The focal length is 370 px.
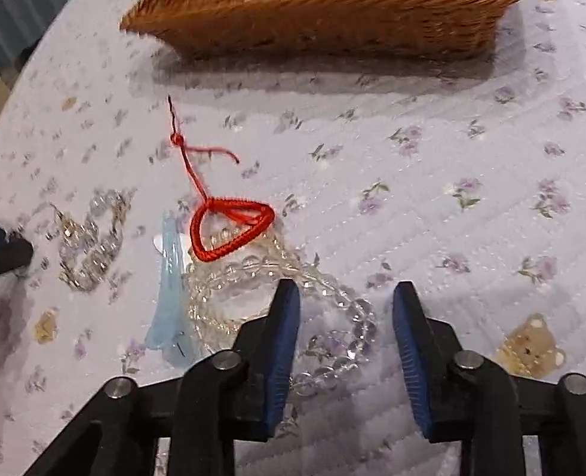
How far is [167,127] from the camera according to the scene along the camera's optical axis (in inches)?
8.69

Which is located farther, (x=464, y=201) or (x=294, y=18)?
(x=294, y=18)

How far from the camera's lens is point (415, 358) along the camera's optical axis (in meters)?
0.09

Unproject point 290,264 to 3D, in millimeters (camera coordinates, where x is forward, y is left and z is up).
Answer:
(148, 1, -11)

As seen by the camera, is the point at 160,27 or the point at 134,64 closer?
the point at 160,27

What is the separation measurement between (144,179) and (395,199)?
142 millimetres

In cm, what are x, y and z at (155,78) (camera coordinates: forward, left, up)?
(26.2, 11.5, 12.4)

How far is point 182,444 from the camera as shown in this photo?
0.187ft

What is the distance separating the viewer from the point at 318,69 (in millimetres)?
214

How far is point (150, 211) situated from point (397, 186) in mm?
126

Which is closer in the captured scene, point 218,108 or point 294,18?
point 294,18

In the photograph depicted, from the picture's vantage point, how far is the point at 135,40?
1.056ft

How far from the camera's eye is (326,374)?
0.12 metres

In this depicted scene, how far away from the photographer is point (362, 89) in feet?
0.63

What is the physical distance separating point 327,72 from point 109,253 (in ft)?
0.54

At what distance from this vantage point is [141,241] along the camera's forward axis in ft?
0.58

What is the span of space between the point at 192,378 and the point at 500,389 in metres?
0.07
